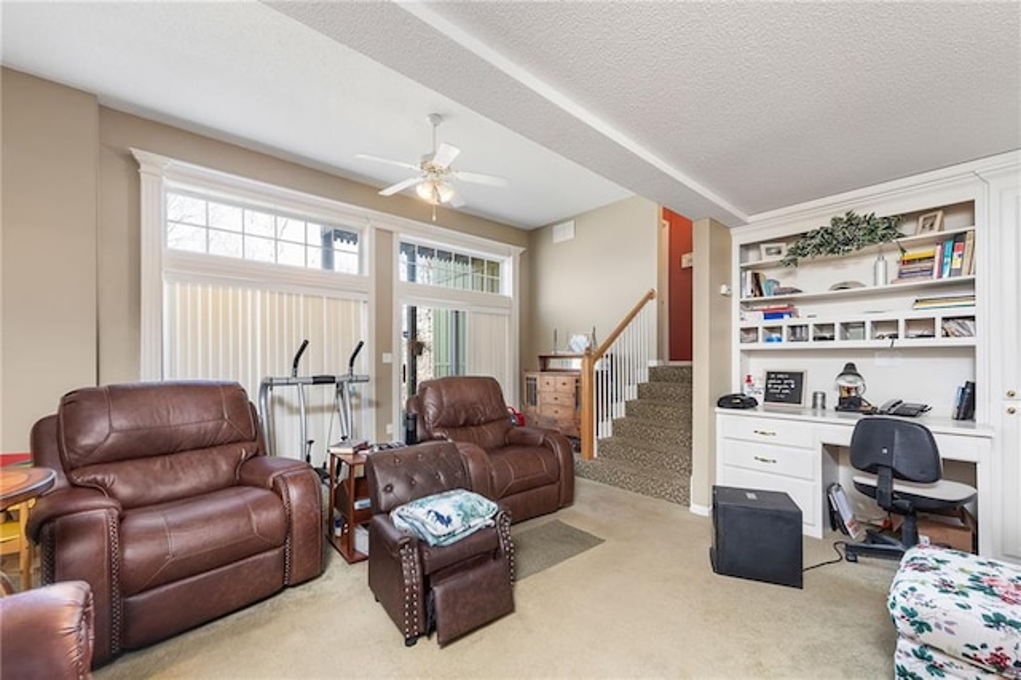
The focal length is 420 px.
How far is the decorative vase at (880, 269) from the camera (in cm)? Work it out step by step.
Endpoints: (880, 252), (880, 286)
Actual span: about 24.3 cm
Apparent span = 286 - 252 = 34 px
Depth = focal length * actual span / apparent span = 420 * 24.3 / 34 = 300.2 cm
